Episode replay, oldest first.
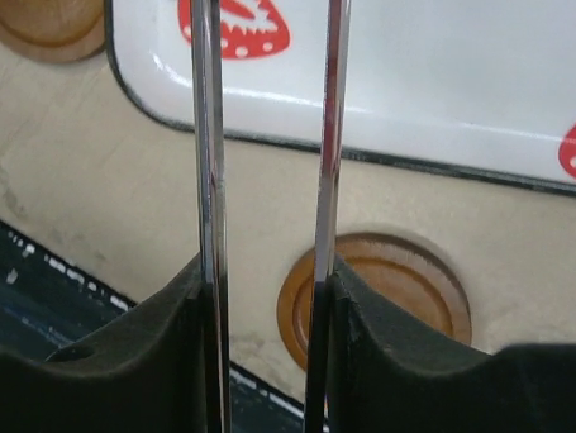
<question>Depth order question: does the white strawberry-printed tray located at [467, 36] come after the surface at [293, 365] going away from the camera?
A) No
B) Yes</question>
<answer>A) No</answer>
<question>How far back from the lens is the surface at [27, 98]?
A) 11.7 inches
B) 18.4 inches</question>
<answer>A) 11.7 inches</answer>
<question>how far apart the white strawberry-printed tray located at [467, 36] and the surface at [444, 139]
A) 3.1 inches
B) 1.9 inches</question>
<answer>B) 1.9 inches</answer>
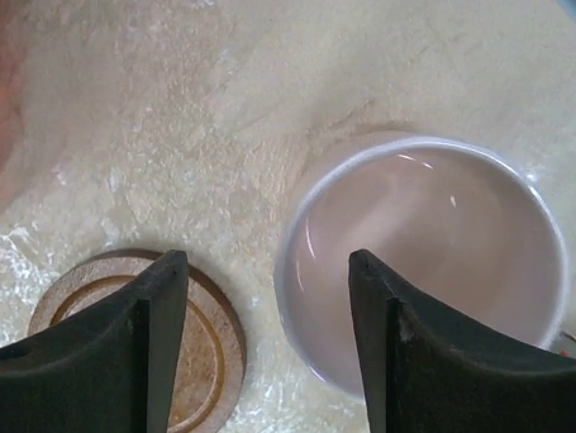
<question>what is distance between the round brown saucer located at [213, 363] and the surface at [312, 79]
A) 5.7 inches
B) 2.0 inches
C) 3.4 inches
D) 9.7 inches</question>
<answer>A) 5.7 inches</answer>
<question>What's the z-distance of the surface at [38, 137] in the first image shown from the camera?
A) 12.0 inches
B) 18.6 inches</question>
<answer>A) 12.0 inches</answer>
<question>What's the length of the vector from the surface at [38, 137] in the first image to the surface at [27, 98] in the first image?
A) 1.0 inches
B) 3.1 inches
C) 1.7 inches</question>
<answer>A) 1.0 inches</answer>
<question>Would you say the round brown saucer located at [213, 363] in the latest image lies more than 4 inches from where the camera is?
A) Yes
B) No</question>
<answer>A) Yes</answer>
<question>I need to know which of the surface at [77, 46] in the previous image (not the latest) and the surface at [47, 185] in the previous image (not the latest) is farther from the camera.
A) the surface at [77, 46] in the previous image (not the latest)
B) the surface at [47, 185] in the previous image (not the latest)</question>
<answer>B) the surface at [47, 185] in the previous image (not the latest)</answer>
